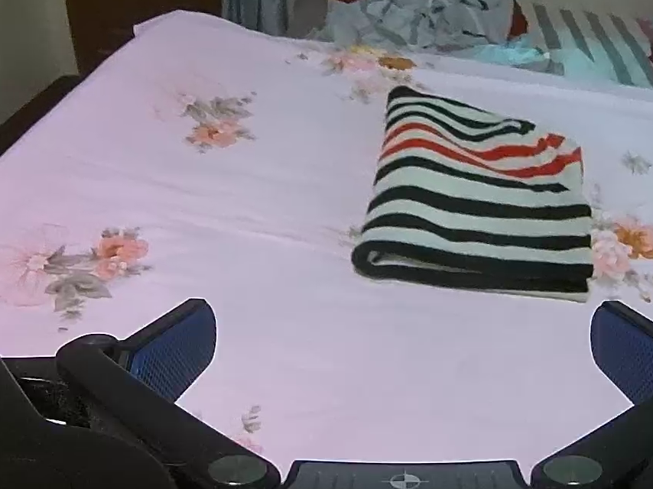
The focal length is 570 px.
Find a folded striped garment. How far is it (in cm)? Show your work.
Pixel: (475, 209)
Edge pixels: (374, 178), (592, 228)
Size in pixels = sqrt((592 - 374)^2 + (228 - 178)^2) = 224 px
Physical size: about 21.7 cm
Depth = focal length * physical size / size in pixels = 570 * 21.7 / 224 = 55.2 cm
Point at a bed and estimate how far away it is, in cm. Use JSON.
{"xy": [177, 175], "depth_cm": 59.2}
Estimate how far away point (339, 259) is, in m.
0.512
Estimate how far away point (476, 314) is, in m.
0.463
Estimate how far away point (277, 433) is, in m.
0.360
